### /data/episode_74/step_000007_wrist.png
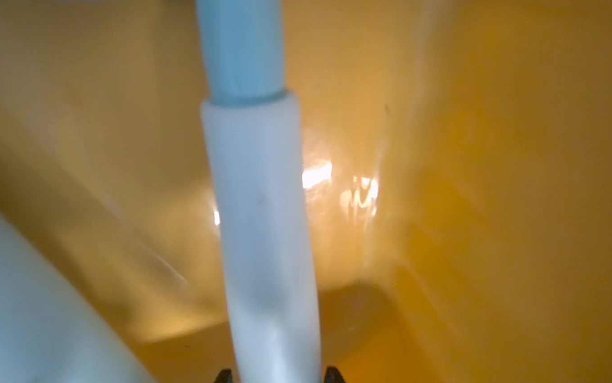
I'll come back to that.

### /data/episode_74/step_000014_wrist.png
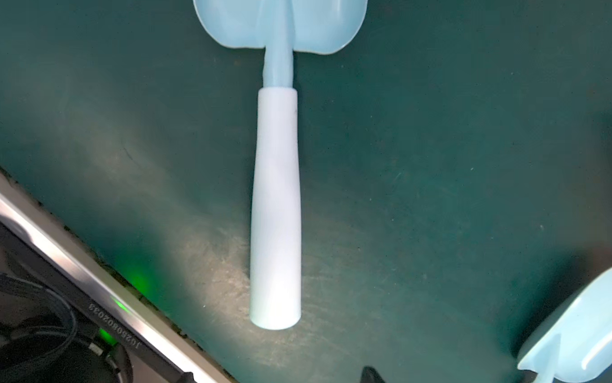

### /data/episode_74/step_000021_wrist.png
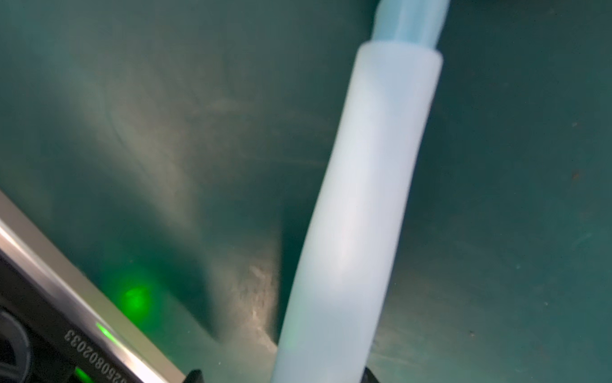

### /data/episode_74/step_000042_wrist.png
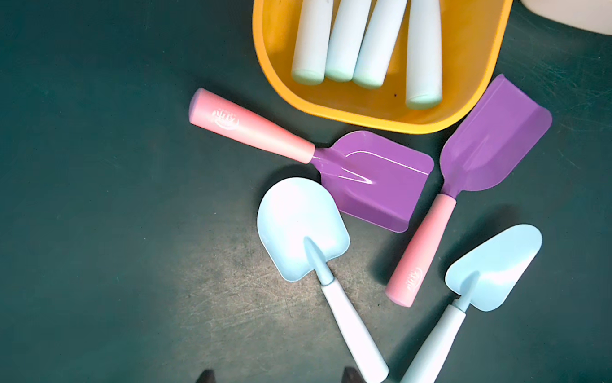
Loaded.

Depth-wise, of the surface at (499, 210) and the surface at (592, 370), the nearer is the surface at (499, 210).
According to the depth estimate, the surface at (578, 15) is 10.4 inches from the camera.
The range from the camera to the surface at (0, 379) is 10.1 inches.
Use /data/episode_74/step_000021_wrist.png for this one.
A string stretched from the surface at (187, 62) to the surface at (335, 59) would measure 1.4 inches.
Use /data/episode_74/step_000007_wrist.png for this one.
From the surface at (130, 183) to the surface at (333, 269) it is 2.6 inches.
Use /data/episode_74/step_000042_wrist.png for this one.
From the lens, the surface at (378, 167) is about 10.8 inches away.
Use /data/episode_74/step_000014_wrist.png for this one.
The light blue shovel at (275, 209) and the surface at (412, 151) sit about 3.2 inches from each other.
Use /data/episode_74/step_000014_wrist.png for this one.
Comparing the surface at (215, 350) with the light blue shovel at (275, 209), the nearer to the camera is the light blue shovel at (275, 209).
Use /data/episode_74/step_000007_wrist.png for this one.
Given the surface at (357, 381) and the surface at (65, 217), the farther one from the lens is the surface at (357, 381).
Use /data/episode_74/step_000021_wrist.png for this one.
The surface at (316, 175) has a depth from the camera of 3.3 inches.
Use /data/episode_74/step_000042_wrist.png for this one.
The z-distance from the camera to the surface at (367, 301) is 12.4 inches.
